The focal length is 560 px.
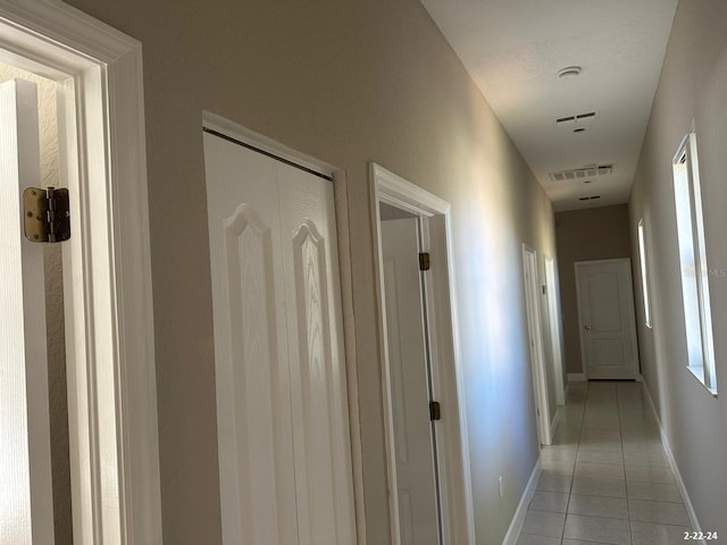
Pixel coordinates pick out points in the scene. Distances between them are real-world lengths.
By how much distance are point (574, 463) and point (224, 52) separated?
5.11 m

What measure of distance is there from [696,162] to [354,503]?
2.11 m

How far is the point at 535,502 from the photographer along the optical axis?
427 cm

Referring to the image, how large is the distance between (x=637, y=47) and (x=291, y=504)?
10.6 ft

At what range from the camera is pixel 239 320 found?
124 centimetres

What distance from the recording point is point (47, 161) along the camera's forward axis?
37.2 inches

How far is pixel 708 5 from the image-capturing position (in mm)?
2039

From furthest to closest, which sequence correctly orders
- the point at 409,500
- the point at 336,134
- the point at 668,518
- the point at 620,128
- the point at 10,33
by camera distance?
the point at 620,128
the point at 668,518
the point at 409,500
the point at 336,134
the point at 10,33

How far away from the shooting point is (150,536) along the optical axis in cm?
88

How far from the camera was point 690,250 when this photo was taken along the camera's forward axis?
3.08 meters

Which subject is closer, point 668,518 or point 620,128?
point 668,518

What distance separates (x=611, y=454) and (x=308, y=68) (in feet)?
16.9

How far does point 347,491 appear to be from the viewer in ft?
5.29

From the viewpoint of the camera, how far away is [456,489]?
2.57m

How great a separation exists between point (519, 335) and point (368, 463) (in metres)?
3.22

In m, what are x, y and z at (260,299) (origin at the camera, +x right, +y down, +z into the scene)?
(-0.25, 0.06, 1.33)

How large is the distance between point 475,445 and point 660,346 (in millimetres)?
3202

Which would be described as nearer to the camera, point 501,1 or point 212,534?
point 212,534

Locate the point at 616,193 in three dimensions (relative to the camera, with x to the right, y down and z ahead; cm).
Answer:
(382, -119, 841)

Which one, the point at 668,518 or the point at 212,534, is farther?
the point at 668,518

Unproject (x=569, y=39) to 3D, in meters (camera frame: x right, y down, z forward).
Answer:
(1.15, -1.30, 3.10)

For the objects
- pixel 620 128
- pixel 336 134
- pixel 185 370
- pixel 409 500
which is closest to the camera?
pixel 185 370

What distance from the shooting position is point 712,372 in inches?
98.4
